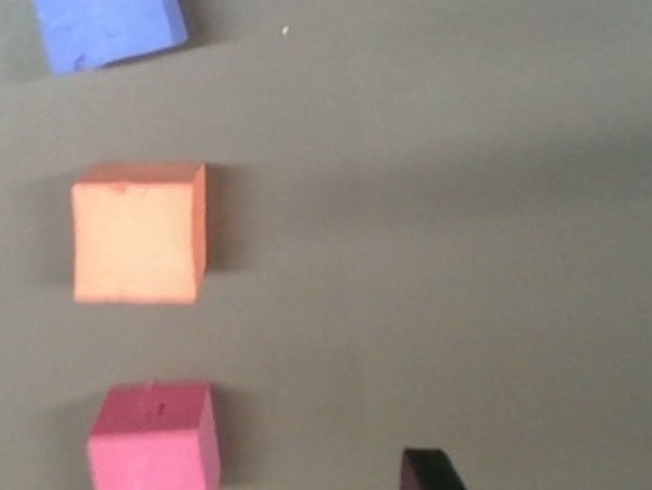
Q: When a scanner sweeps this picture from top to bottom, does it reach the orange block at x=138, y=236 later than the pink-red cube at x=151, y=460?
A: no
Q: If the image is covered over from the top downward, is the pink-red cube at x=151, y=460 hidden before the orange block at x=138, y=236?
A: no
